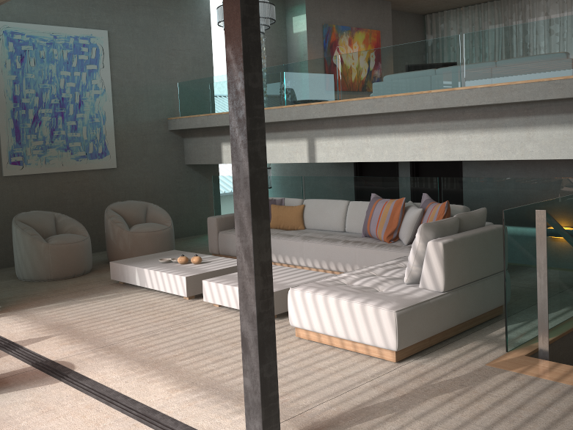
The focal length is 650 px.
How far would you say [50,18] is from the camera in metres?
8.83

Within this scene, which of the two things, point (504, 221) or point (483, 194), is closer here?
point (504, 221)

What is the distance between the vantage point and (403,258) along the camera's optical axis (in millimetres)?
5926

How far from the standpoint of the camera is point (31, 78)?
28.4 ft

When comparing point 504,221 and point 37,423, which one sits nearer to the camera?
point 37,423

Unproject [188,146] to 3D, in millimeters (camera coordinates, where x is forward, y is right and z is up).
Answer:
(10493, -1595, 1121)

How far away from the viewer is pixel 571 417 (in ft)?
11.6

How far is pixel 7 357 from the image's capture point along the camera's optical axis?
4.90 m

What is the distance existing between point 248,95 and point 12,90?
659cm

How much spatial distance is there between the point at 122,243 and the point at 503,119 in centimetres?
483

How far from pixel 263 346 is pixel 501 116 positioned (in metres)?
4.58

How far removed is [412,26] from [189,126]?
742 centimetres

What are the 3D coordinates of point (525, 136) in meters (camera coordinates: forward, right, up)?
(6.59, 2.39, 0.79)

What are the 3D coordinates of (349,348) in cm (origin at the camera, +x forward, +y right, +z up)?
(467, 44, -94)

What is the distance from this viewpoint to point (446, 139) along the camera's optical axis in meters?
7.21

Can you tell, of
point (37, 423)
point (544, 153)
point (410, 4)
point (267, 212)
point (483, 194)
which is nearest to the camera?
point (267, 212)

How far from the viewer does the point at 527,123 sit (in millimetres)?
6557

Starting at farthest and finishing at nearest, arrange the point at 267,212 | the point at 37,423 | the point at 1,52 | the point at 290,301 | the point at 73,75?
the point at 73,75 → the point at 1,52 → the point at 290,301 → the point at 37,423 → the point at 267,212

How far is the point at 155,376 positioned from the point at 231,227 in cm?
422

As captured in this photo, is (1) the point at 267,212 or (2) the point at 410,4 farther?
(2) the point at 410,4

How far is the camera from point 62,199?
9.11 m

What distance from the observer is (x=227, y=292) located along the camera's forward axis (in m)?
5.86

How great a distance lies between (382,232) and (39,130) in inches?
197
